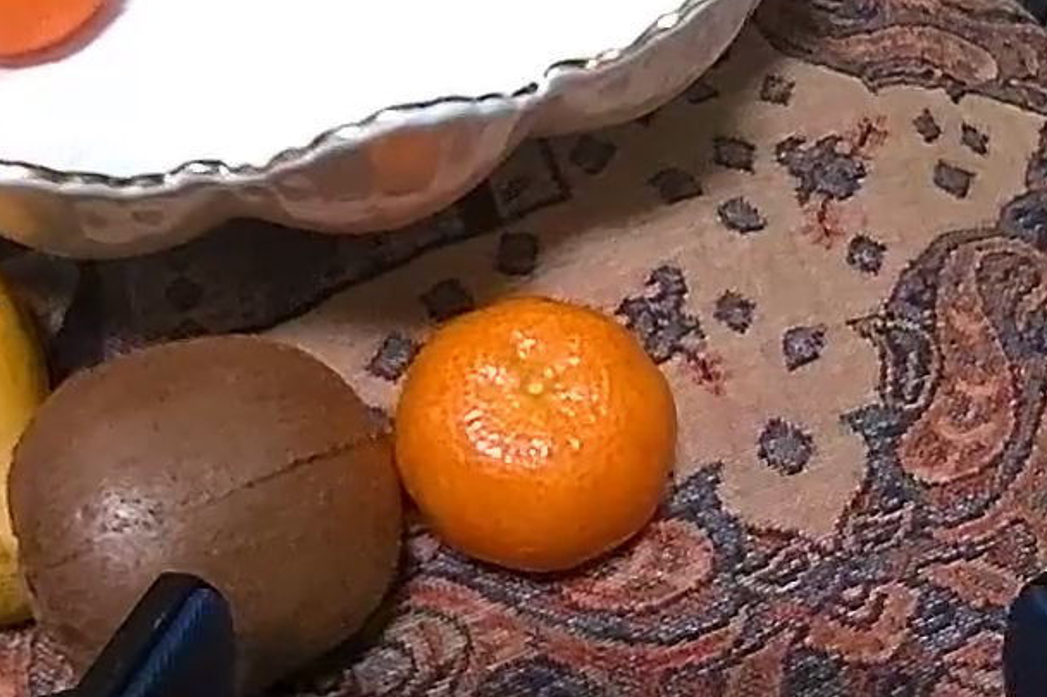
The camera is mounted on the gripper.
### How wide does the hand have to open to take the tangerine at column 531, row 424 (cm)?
4.4

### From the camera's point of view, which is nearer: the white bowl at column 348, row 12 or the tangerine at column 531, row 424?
tangerine

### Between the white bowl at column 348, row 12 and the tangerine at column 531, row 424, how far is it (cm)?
13.9

